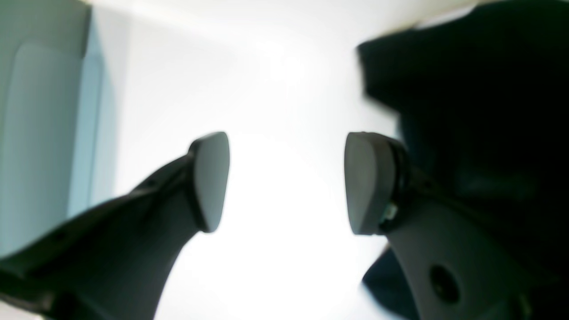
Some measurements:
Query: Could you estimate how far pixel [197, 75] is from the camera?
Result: About 12.3 in
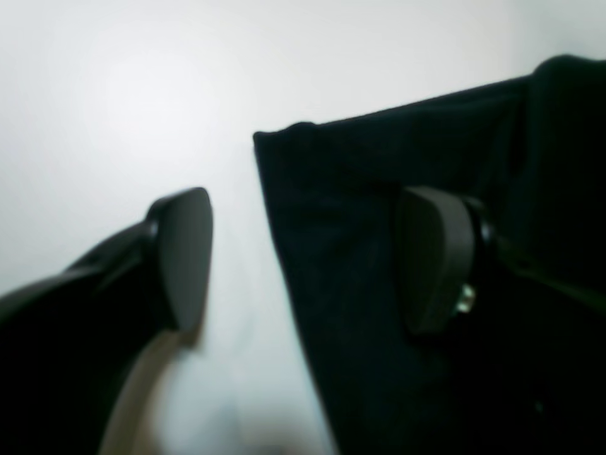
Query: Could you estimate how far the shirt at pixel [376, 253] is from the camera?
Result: About 4.7 in
